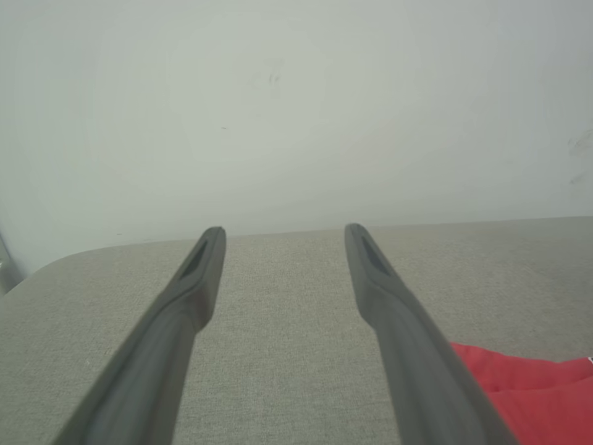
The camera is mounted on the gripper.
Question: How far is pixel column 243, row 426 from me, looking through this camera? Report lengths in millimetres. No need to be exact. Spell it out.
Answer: Two hundred twenty-eight millimetres.

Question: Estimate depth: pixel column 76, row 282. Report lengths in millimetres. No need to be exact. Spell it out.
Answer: Four hundred thirteen millimetres.

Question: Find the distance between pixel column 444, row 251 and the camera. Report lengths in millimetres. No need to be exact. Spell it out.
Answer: Four hundred thirty-eight millimetres.

